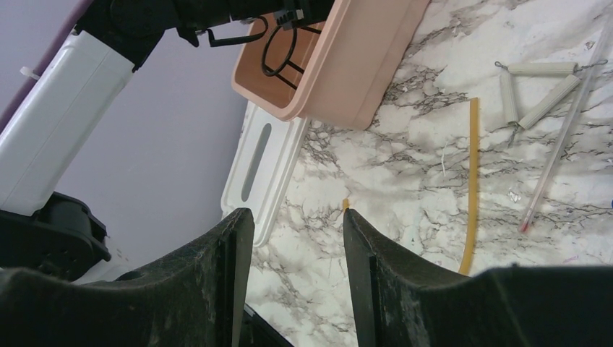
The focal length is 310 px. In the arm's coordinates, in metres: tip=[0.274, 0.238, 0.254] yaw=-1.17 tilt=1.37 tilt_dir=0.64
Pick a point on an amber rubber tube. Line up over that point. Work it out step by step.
Amber rubber tube: pixel (473, 171)
Spot straight below the gripper: (498, 256)
Error right in the picture ≈ -0.002 m
Error up in the picture ≈ 0.085 m
Picture right, in the arm's axes = (cos(yaw), sin(yaw)) = (cos(-1.17), sin(-1.17)) = (0.390, -0.921)
Picture up, in the arm's axes = (-sin(yaw), cos(yaw)) = (0.921, 0.390)
Move = error right × picture right + error up × picture up = -0.002 × (0.390, -0.921) + 0.085 × (0.921, 0.390) = (0.078, 0.035) m
Target = tip + move = (0.274, 0.238) + (0.078, 0.035) = (0.352, 0.273) m
Length of the move = √(0.078² + 0.035²) = 0.085 m
Lined up before the move (within 0.02 m)? 0.085 ≥ 0.02, so no
